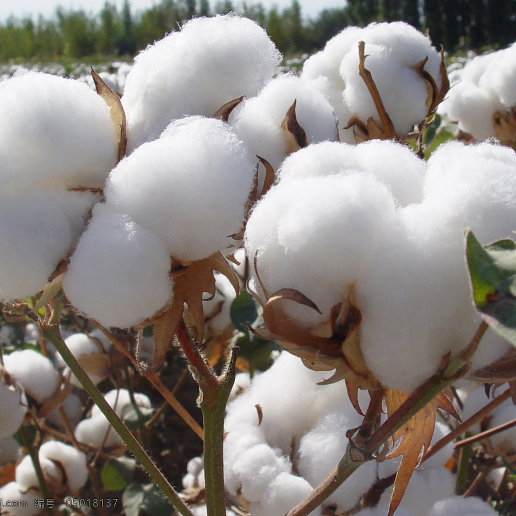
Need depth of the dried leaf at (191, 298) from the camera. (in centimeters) 23.8 centimeters
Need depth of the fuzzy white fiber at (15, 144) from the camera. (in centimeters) 23.3 centimeters
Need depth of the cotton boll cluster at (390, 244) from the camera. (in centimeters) 21.4 centimeters
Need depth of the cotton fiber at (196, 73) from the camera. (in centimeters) 25.8 centimeters
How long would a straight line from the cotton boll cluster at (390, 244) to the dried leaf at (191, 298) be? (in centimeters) 5.5 centimeters
